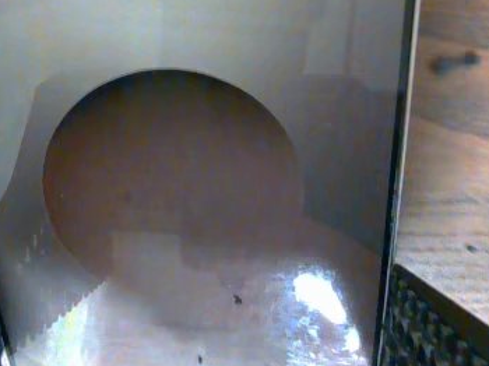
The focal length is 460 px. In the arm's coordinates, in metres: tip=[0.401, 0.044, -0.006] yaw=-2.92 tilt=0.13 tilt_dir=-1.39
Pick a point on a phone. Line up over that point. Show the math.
Phone: at (164, 21)
Spot straight below the gripper: (195, 286)
Offset right in the picture ≈ -0.006 m
Offset up in the picture ≈ 0.055 m
Picture right, in the arm's axes = (cos(yaw), sin(yaw)) = (cos(-2.92), sin(-2.92)) = (-0.976, -0.220)
Picture up, in the arm's axes = (-sin(yaw), cos(yaw)) = (0.220, -0.976)
Move = offset right × picture right + offset up × picture up = -0.006 × (-0.976, -0.220) + 0.055 × (0.220, -0.976) = (0.018, -0.052) m
Goal = tip + move = (0.401, 0.044) + (0.018, -0.052) = (0.419, -0.008) m
Distance to move = √(0.018² + (-0.052)²) = 0.055 m
Already lined up (within 0.02 m)? 0.055 ≥ 0.02, so no
